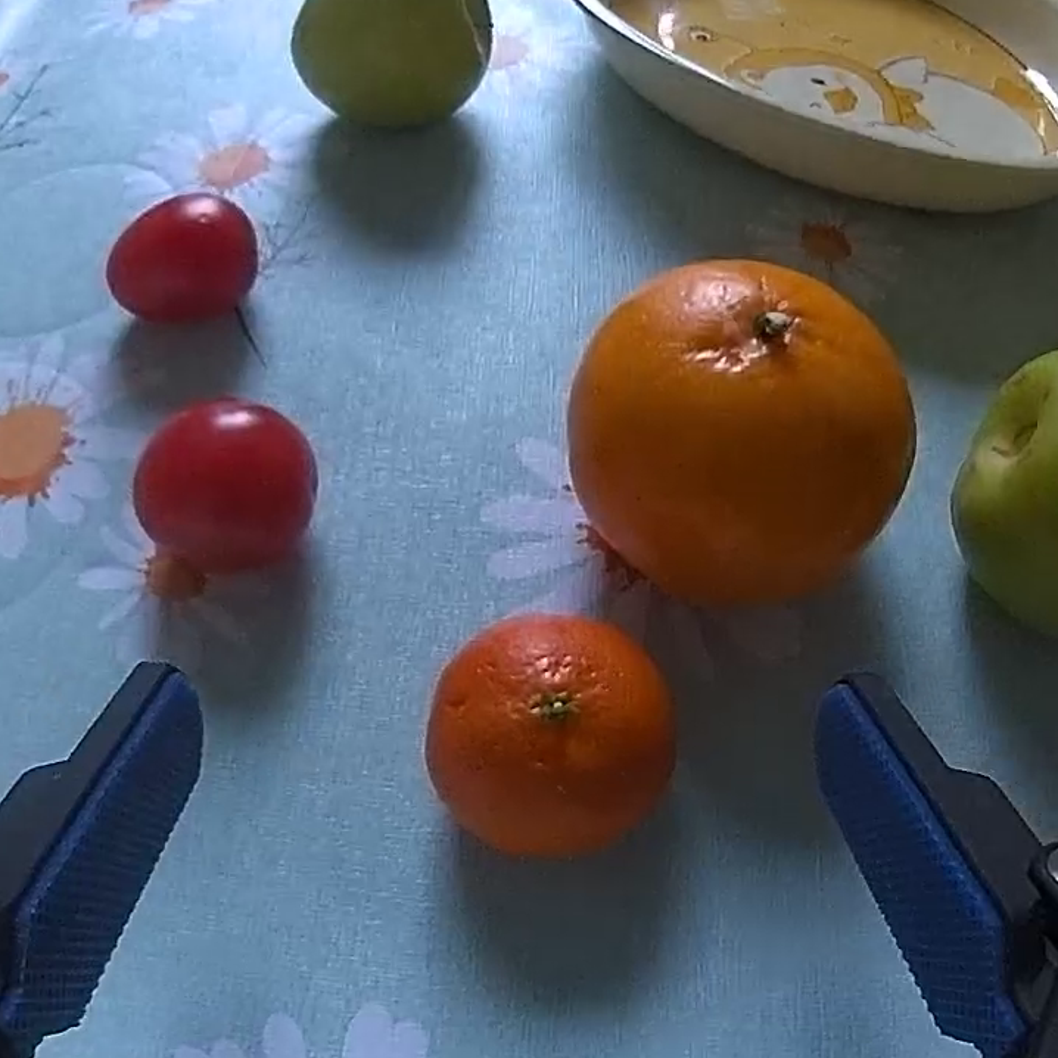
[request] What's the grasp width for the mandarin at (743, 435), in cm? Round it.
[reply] 6 cm.
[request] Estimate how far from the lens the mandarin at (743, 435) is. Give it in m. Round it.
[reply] 0.13 m.
